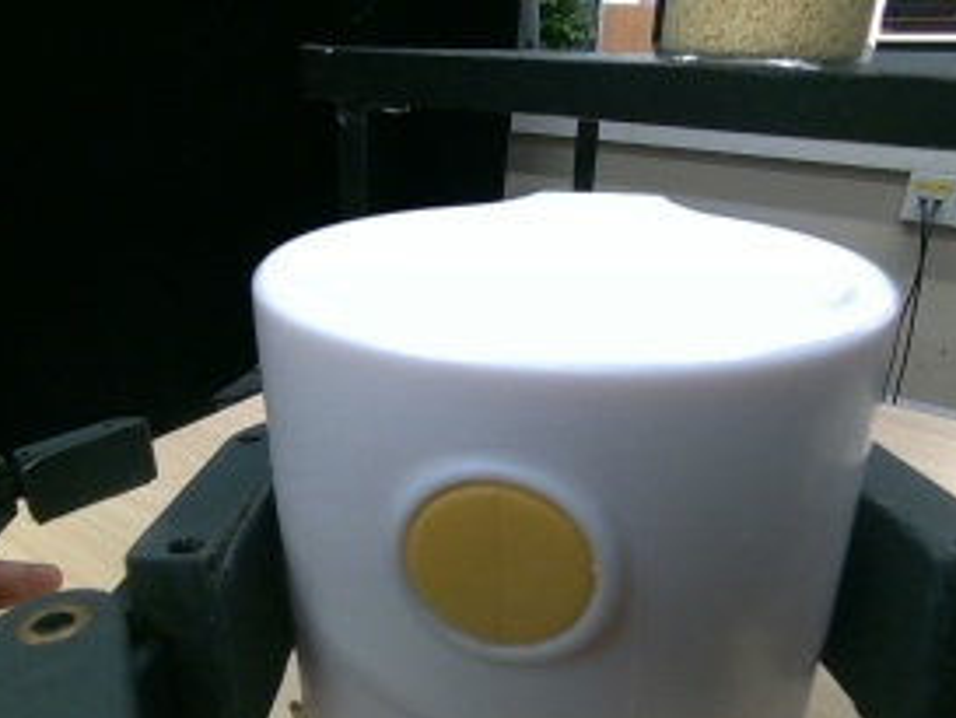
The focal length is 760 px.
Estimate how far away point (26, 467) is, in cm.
22.6
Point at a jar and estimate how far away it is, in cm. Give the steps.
Position in the image: (726, 36)
Opposite edges: (656, 33), (873, 33)
Size in the image = 873 - 656 = 217 px
Actual size ≈ 5.4 cm
Depth = focal length * actual size / size in the image = 760 * 5.4 / 217 = 18.9 cm
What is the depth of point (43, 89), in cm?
108.4
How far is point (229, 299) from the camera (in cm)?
144.3
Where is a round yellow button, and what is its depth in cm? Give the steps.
Position in the image: (499, 562)
Opposite edges: (407, 563), (593, 563)
Size in the image = 593 - 407 = 186 px
Actual size ≈ 1.2 cm
Depth = focal length * actual size / size in the image = 760 * 1.2 / 186 = 4.9 cm
